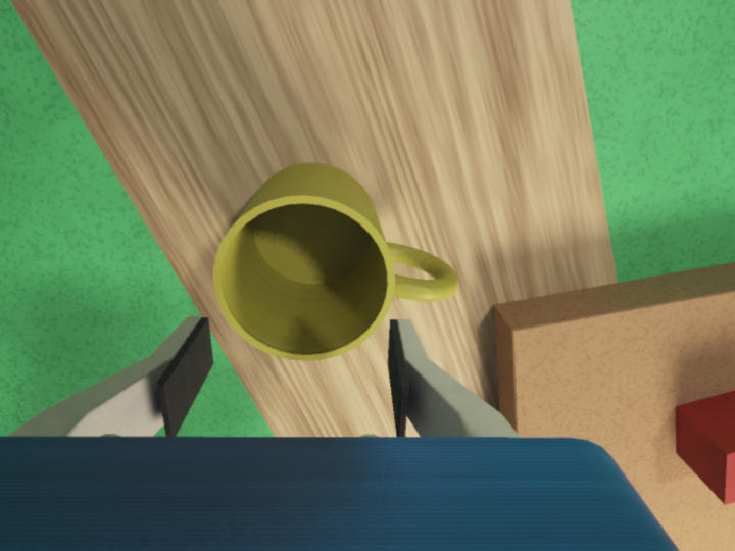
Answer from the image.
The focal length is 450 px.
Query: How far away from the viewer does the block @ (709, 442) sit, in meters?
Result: 0.254 m
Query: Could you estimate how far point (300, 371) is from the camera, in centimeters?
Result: 28.8 cm
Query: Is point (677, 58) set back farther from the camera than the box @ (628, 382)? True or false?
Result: False
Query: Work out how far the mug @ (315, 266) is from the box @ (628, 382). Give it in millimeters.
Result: 198 mm
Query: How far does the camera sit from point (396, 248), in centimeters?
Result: 23.7 cm
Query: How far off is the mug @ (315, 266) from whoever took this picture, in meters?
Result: 0.257 m
